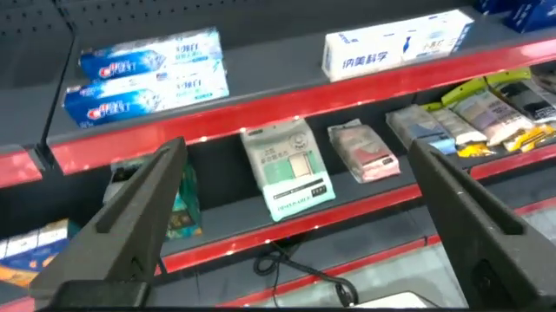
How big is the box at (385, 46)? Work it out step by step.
Physical size ≈ 22.3 cm
Endpoints: (322, 59), (467, 31)
Size in the image = √((467 − 322)² + (59 − 31)²) = 148 px
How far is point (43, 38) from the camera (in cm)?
49.4
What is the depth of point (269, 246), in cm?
102.7
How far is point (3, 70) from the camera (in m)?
0.44
